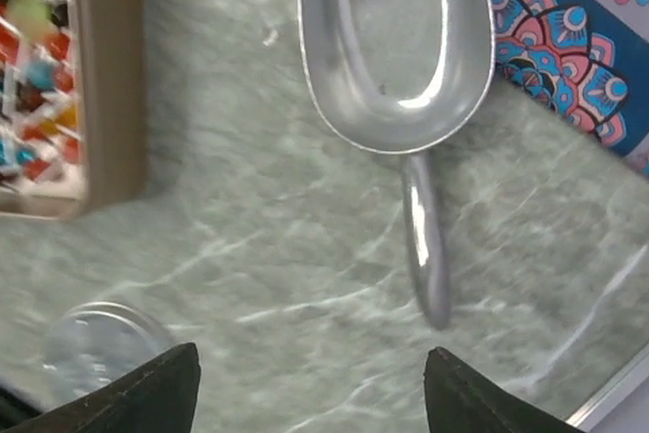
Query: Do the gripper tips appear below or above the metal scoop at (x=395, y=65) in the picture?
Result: In the picture, the gripper tips are below the metal scoop at (x=395, y=65).
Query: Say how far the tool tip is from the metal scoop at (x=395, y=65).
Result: Estimated at 18 cm.
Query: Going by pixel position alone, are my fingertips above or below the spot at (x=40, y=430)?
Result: In the image, the fingertips are above the spot at (x=40, y=430).
